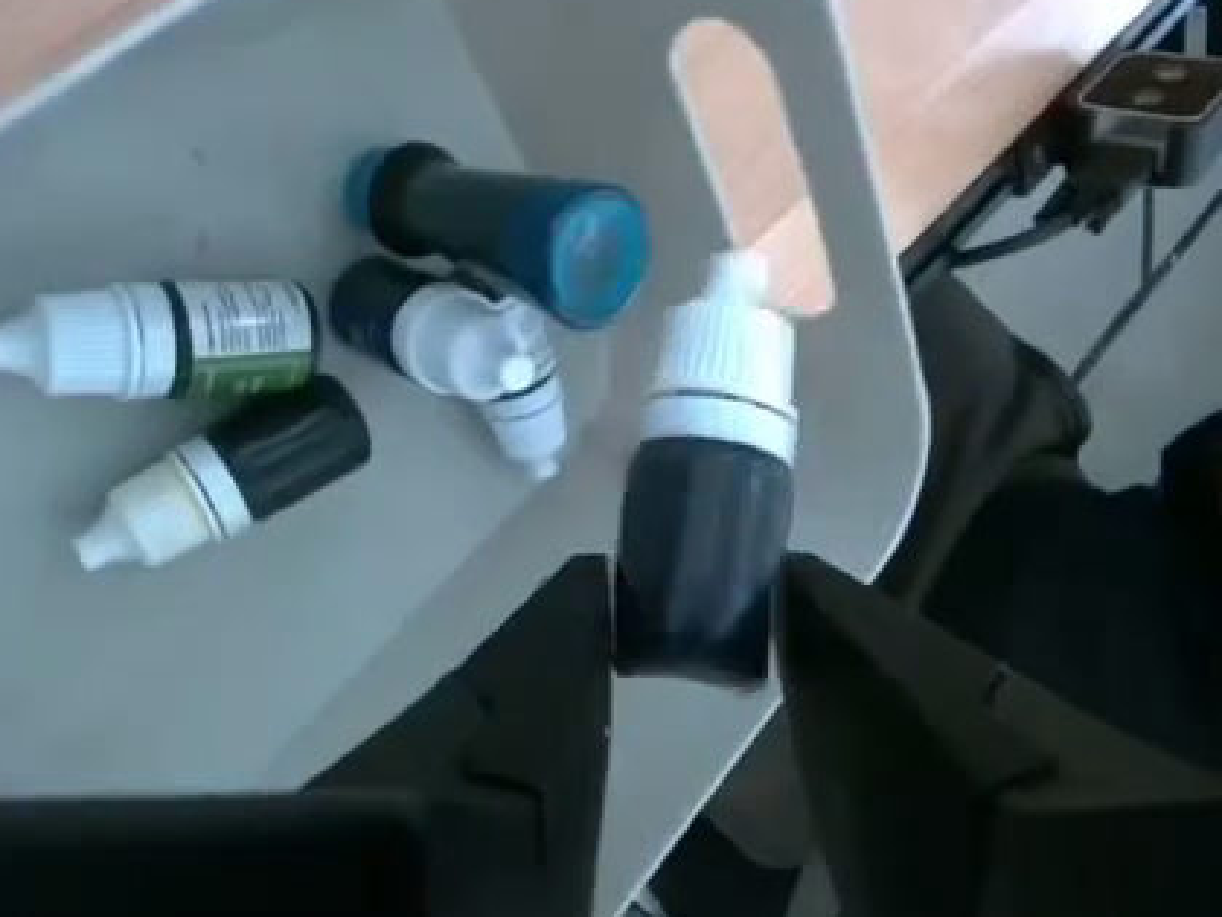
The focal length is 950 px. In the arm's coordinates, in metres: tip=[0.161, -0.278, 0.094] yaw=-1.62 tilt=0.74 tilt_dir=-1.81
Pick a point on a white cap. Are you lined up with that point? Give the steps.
White cap: pixel (723, 362)
Where the gripper would land, going straight down: (688, 585)
Gap right in the picture ~ 0.008 m
Gap up in the picture ~ 0.024 m
Picture right, in the arm's axes = (cos(yaw), sin(yaw)) = (cos(-1.62), sin(-1.62)) = (-0.049, -0.999)
Picture up, in the arm's axes = (-sin(yaw), cos(yaw)) = (0.999, -0.049)
Move = gap right * picture right + gap up * picture up = 0.008 * (-0.049, -0.999) + 0.024 * (0.999, -0.049) = (0.024, -0.009) m
New position = tip + move = (0.161, -0.278) + (0.024, -0.009) = (0.185, -0.287) m
Distance to move = sqrt(0.024**2 + (-0.009)**2) = 0.026 m
Lined up (within 0.02 m)? 0.026 >= 0.02, so no
